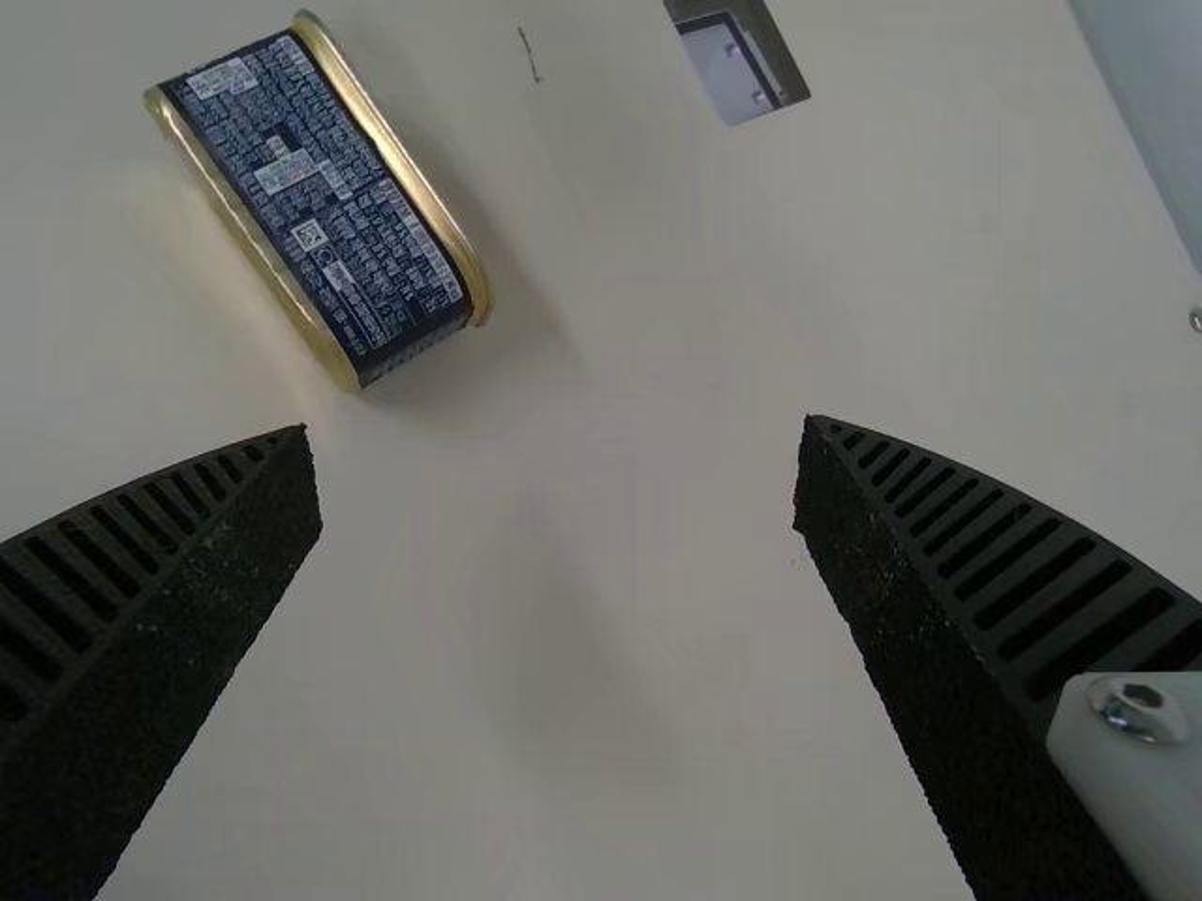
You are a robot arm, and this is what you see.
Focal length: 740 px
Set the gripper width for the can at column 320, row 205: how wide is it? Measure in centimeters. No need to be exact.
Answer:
Width-wise, the can at column 320, row 205 comes in at 5 centimeters.
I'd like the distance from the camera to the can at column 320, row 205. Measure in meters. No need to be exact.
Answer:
Looking through the camera, the can at column 320, row 205 is about 0.20 meters away.
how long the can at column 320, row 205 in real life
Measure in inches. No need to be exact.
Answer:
Taking its longest dimension, the can at column 320, row 205 measures about 4 inches.
